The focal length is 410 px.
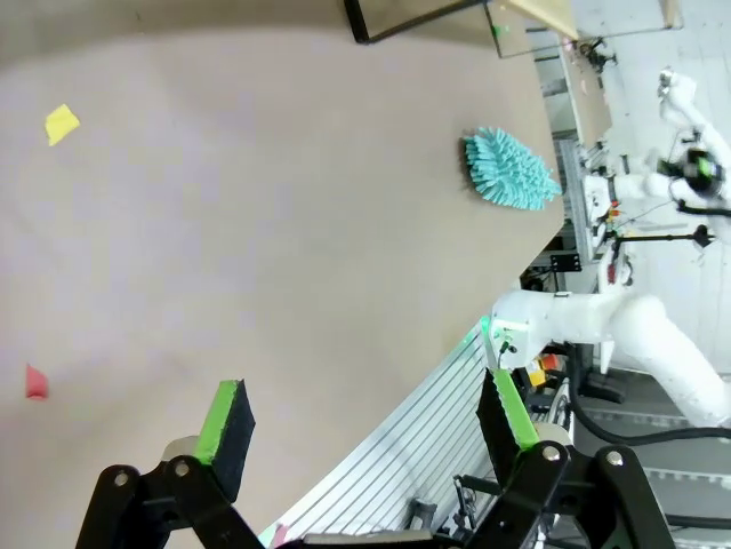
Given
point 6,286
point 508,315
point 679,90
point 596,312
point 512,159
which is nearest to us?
point 6,286

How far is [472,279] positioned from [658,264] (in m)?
3.13

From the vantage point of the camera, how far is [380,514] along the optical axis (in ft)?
2.17

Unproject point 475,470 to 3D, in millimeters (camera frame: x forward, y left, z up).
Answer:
(909, -268, -460)

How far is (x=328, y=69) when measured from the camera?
0.37 metres

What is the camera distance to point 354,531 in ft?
2.01

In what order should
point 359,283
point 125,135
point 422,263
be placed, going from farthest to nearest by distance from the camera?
point 422,263, point 359,283, point 125,135

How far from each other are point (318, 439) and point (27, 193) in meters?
0.32

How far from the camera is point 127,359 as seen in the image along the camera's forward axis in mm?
243

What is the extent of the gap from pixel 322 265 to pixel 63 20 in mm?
300

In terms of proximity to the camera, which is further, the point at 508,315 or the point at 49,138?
the point at 508,315

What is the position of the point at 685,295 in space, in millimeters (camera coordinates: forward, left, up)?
(2674, -2625, -124)

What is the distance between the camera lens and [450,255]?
21.00 inches

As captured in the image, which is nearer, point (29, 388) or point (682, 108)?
point (29, 388)

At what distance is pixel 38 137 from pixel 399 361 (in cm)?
40.3

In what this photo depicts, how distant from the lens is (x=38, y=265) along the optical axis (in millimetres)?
198

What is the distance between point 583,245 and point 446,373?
127.4cm

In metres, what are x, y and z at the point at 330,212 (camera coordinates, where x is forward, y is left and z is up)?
(0.379, 0.032, 0.063)

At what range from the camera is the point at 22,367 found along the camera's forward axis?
0.19 m

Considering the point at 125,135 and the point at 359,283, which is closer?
the point at 125,135

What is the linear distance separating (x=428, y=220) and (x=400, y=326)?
5.30 inches

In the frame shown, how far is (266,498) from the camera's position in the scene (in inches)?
12.82

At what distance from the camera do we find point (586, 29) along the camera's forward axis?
2.47 m
